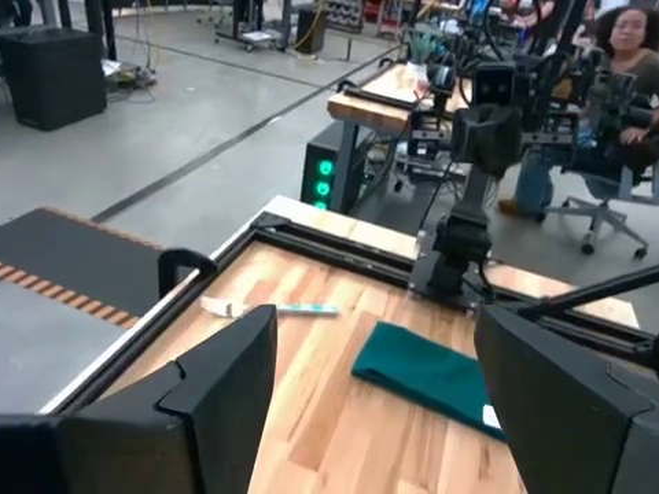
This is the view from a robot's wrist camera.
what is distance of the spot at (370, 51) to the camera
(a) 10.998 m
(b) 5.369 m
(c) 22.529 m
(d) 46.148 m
(b) 5.369 m
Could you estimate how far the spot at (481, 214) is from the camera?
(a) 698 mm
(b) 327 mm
(a) 698 mm
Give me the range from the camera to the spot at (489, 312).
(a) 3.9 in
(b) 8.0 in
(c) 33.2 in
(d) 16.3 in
(a) 3.9 in
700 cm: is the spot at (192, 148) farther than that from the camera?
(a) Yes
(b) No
(b) No
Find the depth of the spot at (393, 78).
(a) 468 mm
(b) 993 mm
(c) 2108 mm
(c) 2108 mm
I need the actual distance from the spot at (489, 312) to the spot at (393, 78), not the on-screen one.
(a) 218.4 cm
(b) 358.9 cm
(a) 218.4 cm
